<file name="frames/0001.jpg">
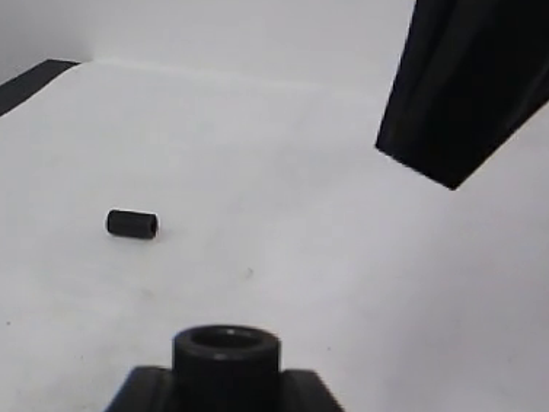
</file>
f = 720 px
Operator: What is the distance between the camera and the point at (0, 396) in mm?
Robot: Roughly 376 mm.
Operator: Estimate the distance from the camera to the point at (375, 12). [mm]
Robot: 654 mm or so.
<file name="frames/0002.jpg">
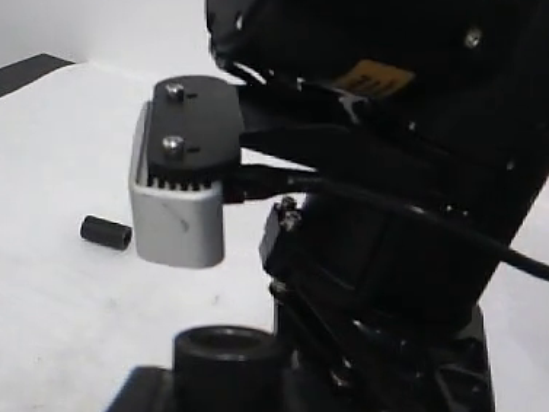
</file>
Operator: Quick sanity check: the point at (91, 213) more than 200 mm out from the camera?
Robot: Yes
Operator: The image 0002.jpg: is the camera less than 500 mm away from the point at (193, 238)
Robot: Yes
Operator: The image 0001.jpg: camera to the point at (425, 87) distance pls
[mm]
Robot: Approximately 178 mm.
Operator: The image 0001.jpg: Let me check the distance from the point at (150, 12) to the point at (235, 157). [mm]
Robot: Best guess: 228 mm.
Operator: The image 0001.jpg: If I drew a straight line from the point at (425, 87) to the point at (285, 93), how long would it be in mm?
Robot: Around 545 mm, point to point.
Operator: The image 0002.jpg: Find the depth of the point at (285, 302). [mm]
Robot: 246 mm from the camera.
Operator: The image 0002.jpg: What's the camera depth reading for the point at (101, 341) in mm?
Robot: Approximately 421 mm.
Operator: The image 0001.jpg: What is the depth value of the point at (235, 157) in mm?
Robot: About 604 mm.
